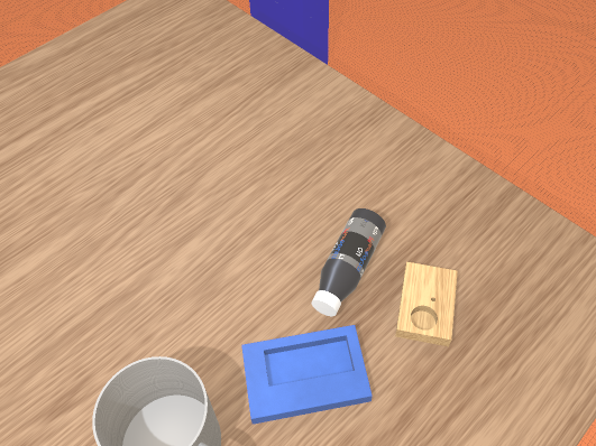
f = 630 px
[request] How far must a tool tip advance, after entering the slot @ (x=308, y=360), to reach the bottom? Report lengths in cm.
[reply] about 1.3 centimeters
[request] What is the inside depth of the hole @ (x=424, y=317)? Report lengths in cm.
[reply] about 1.3 centimeters
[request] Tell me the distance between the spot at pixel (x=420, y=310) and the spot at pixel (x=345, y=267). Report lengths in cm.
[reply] about 9.9 centimeters
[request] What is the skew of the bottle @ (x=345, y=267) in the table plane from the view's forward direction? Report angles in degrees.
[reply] about 28 deg
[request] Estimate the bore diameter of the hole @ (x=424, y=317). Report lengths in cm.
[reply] about 2.9 centimeters
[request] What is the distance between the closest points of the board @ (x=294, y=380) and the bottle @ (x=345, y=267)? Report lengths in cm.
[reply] about 1.5 centimeters
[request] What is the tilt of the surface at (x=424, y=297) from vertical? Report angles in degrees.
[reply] about 89 deg
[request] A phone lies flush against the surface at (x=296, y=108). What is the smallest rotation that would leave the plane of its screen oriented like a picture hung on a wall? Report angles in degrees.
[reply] about 90 deg
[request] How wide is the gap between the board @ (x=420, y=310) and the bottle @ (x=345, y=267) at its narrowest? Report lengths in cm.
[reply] about 3.9 centimeters
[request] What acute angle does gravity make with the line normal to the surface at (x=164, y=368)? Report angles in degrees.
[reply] about 90 deg
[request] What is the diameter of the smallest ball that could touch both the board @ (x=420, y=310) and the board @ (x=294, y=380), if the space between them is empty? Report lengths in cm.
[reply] about 4.3 centimeters
